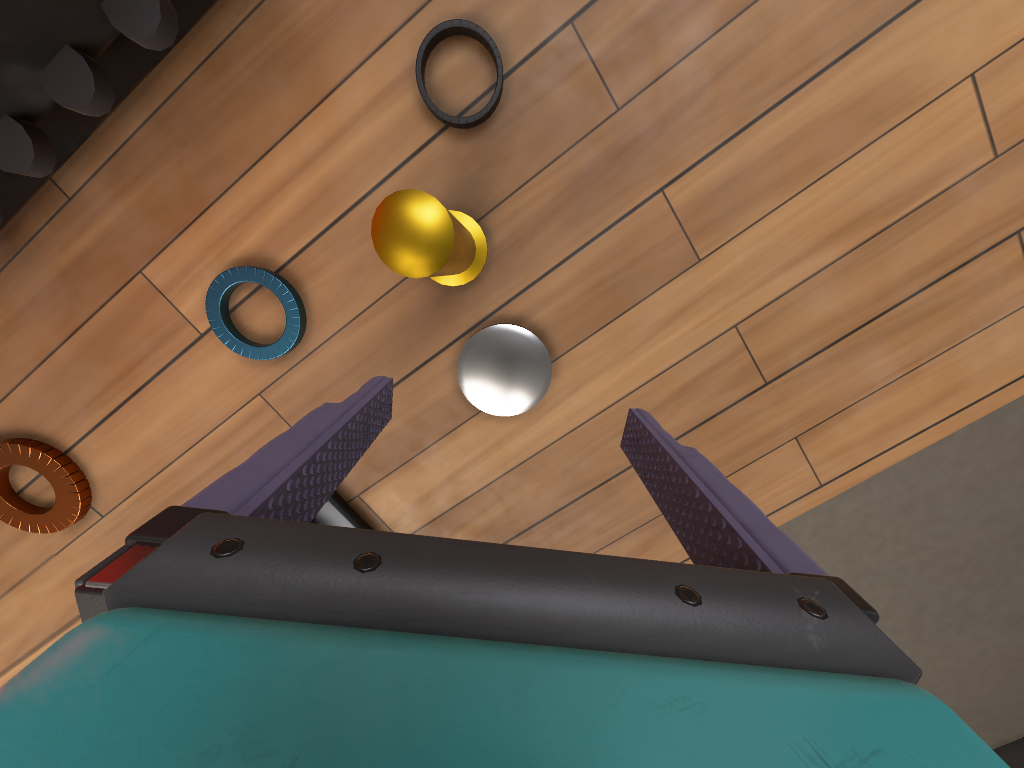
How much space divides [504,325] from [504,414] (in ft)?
0.240

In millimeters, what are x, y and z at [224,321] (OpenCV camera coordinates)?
(-218, -47, 285)

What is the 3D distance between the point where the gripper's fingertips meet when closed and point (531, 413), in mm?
112

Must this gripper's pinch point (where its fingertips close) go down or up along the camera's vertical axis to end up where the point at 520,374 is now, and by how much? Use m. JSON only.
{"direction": "up", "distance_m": 0.024}

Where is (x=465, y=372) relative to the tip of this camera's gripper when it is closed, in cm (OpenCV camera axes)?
(-3.6, -2.5, 8.9)

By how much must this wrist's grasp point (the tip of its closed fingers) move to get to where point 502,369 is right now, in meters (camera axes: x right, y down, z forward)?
(-0.007, -0.028, 0.088)

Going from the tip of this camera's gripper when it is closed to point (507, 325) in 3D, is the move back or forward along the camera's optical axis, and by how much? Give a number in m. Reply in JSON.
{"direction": "forward", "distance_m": 0.080}

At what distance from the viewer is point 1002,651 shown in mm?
1436

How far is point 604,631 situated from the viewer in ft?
0.195

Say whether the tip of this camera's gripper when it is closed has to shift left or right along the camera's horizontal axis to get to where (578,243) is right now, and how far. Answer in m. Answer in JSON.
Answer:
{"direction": "right", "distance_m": 0.050}

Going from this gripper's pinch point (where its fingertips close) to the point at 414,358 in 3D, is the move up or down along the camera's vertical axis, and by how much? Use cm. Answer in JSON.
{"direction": "up", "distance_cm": 3.7}

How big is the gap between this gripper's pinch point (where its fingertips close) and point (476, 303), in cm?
11.7

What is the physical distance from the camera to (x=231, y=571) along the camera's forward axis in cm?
6.1

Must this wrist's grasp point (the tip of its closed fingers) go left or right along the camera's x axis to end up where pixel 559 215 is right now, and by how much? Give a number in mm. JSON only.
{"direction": "right", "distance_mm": 36}

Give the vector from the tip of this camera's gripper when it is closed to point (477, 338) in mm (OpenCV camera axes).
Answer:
(-26, -51, 82)

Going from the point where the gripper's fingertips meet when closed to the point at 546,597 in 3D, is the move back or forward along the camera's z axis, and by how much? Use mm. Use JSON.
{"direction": "back", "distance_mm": 143}

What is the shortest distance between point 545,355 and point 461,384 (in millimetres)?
71

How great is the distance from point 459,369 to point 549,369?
0.071 meters

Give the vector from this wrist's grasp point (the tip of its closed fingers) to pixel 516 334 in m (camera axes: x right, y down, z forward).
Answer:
(0.004, -0.054, 0.080)

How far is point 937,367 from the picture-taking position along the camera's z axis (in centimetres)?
31.0
